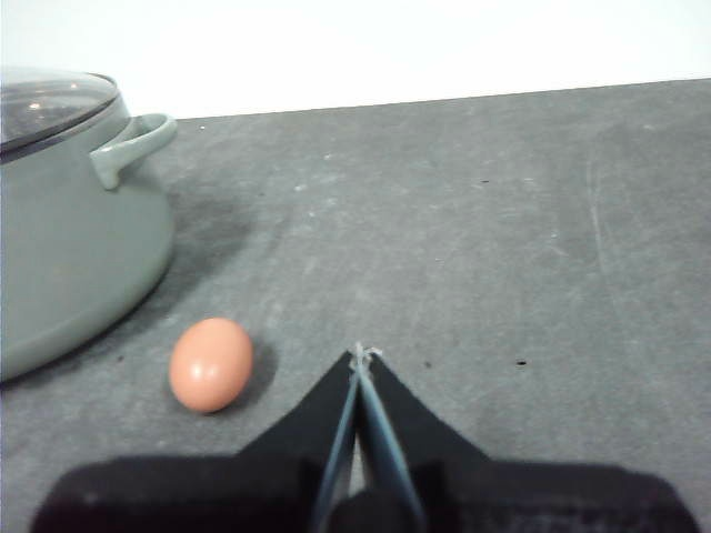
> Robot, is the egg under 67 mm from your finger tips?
No
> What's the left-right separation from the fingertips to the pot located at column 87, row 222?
For the pot: 161 mm to the left.
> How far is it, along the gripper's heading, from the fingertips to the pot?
The pot: 169 mm.
